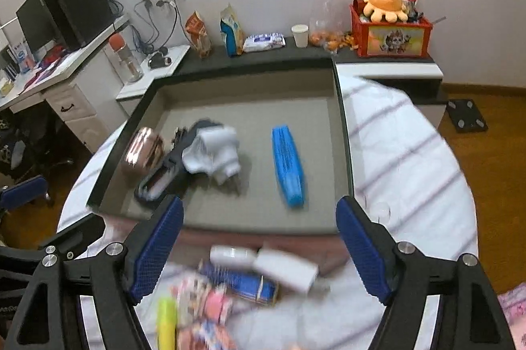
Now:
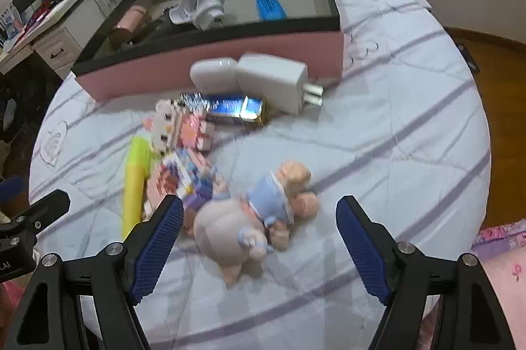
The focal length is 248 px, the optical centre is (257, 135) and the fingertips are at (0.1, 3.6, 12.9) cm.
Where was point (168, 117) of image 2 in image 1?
[193, 296]
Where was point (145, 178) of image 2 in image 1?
[175, 330]
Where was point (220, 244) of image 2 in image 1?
out of view
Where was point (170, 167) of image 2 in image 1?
[198, 338]
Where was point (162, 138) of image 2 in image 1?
[188, 311]
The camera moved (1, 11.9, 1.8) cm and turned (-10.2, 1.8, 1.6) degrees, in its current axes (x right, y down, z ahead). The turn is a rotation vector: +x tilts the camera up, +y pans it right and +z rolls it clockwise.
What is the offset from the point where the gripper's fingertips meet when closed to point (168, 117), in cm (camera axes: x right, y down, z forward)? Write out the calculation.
In image 1: (193, 296)
Lens distortion: too large to triangulate
Depth by eye ≈ 17.7 cm
Right of the camera ≈ -6.7 cm
Down from the camera ≈ -1.3 cm
Offset = (right, down, depth) − fingertips = (-6.7, -1.3, 17.7) − (0.1, 3.6, 12.9) = (-6.8, -4.9, 4.8) cm
Would closing now pinch that exact spot? no
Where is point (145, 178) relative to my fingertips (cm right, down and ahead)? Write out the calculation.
In image 1: (175, 330)
Lens distortion: too large to triangulate
Depth by eye ≈ 17.1 cm
Right of the camera ≈ -8.5 cm
Down from the camera ≈ 3.2 cm
Offset = (right, down, depth) − fingertips = (-8.5, 3.2, 17.1) − (0.1, 3.6, 12.9) = (-8.6, -0.4, 4.2) cm
Would closing now pinch that exact spot? no
